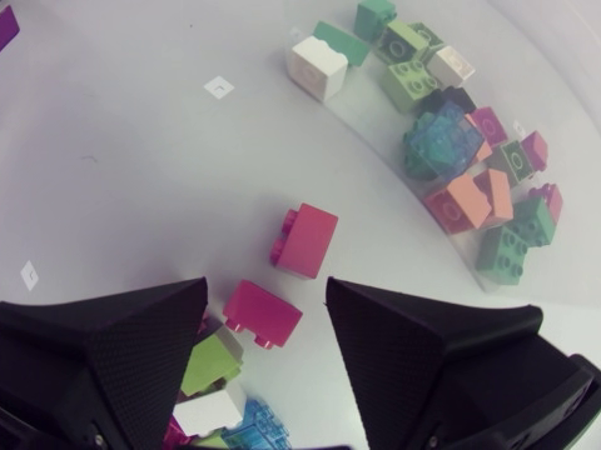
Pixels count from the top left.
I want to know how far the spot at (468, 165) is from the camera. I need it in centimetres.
About 12.0 cm from the camera.
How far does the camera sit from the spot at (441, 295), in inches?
Around 6.5 in.
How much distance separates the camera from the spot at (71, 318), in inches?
Depth: 1.6 in.
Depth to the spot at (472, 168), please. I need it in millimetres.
The camera is 119 mm from the spot at (472, 168).
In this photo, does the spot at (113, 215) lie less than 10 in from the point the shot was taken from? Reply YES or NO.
YES.
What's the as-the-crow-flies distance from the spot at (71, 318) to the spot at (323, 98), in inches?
It's about 7.0 in.
